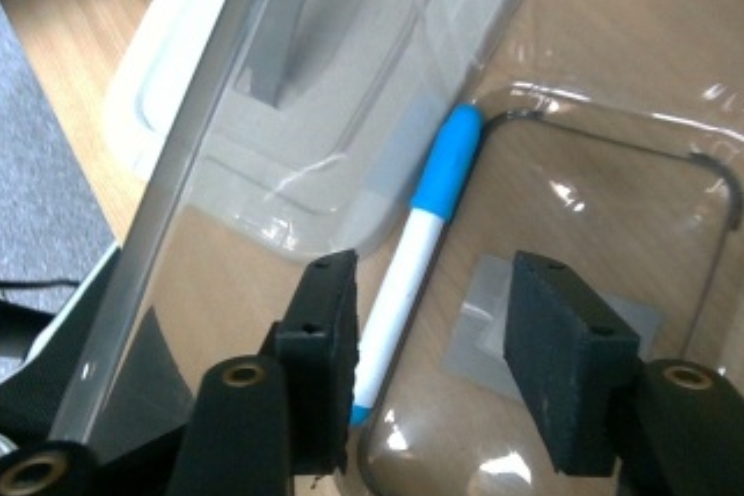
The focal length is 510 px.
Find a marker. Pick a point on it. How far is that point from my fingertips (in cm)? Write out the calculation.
Where the fingertips would meet: at (423, 299), depth: about 11.2 cm
Marker: at (457, 137), depth: about 20.2 cm
Forward = object depth - fingertip depth = 20.2 - 11.2 = 9.0 cm
Right of the fingertips: about 2.1 cm
Down from the fingertips: about -6.0 cm
Distance = sqrt(forward^2 + right^2 + down^2) = sqrt(9.0^2 + 2.1^2 + (-6.0)^2) = 11.0 cm
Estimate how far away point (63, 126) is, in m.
0.281
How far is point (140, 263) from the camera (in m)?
0.103
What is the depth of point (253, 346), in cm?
23.3
